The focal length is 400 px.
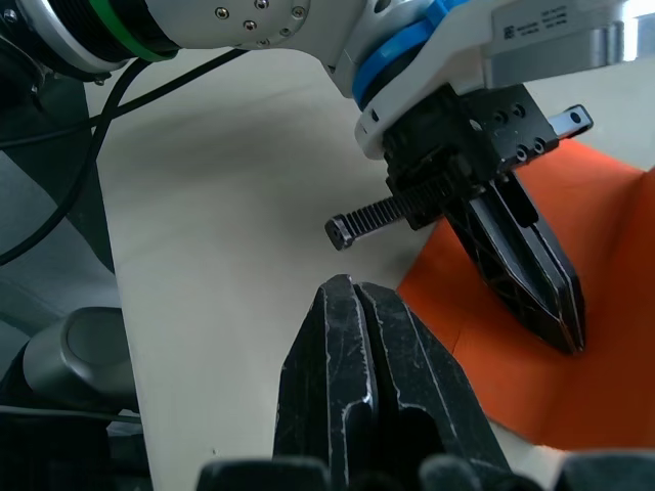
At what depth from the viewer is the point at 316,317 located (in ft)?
0.243

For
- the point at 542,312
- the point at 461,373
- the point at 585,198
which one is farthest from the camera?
the point at 585,198

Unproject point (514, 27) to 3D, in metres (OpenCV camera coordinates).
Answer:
(0.048, -0.056, 0.103)

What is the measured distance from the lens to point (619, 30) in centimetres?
9.2

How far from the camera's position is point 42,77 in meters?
0.200

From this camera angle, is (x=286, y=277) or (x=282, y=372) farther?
(x=286, y=277)

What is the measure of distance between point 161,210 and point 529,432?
21.0 cm

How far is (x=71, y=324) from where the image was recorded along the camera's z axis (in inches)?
12.96

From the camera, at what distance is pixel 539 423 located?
144 mm

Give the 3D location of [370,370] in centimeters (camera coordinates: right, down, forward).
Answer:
(0.7, 2.0, 6.3)

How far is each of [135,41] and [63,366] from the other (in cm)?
26.5

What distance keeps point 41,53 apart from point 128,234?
9.5cm

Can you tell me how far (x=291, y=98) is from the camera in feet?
0.875

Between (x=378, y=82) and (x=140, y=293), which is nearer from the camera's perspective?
(x=378, y=82)

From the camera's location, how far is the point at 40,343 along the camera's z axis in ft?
1.070

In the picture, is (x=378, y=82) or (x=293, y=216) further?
(x=293, y=216)

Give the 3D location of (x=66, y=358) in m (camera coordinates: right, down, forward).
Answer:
(-0.208, 0.092, 0.314)

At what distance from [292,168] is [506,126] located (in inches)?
4.88

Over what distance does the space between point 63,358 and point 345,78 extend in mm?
306

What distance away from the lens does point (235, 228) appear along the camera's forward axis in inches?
8.44

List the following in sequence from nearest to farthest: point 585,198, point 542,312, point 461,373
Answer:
point 461,373 → point 542,312 → point 585,198

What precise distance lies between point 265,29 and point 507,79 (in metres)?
0.100

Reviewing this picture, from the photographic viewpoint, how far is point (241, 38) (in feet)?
0.547
